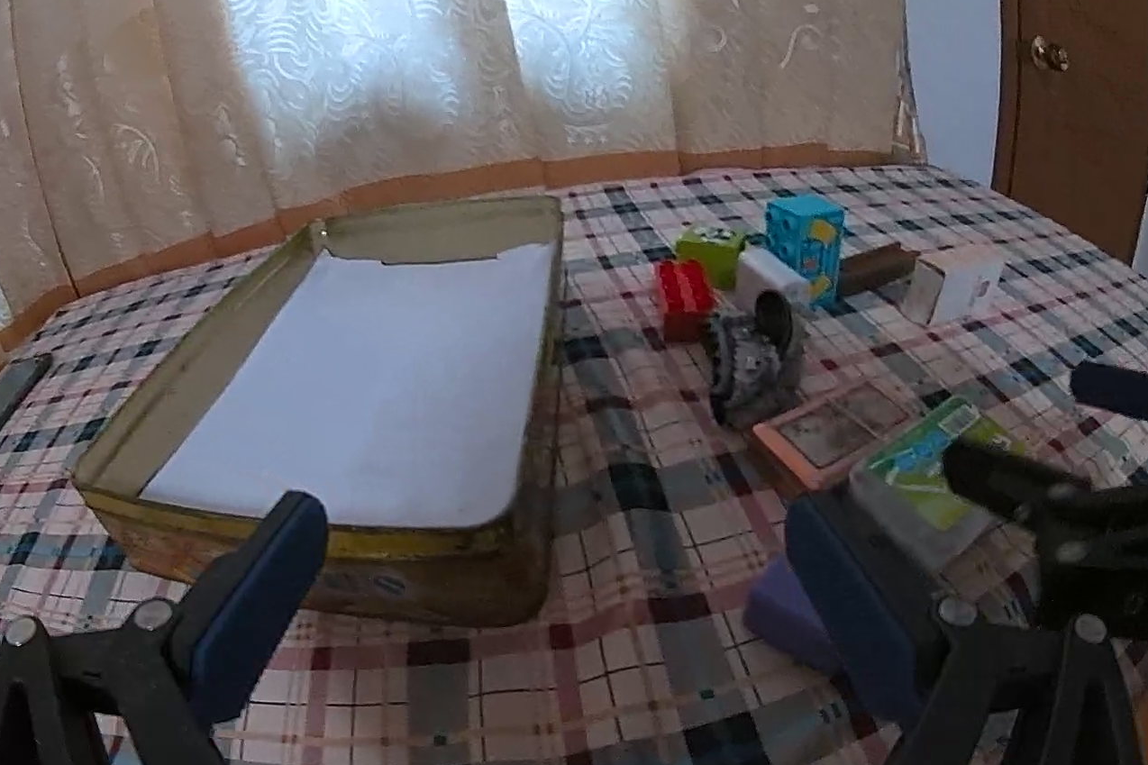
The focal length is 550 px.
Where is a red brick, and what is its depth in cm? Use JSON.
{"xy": [686, 286], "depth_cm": 31.5}
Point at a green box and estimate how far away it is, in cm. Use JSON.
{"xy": [708, 242], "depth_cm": 33.7}
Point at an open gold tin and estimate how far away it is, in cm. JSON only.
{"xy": [435, 572], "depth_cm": 14.6}
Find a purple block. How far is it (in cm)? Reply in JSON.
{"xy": [788, 614], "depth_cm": 13.6}
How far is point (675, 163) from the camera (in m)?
0.565
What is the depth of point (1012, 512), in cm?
10.4
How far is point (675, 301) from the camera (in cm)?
29.6
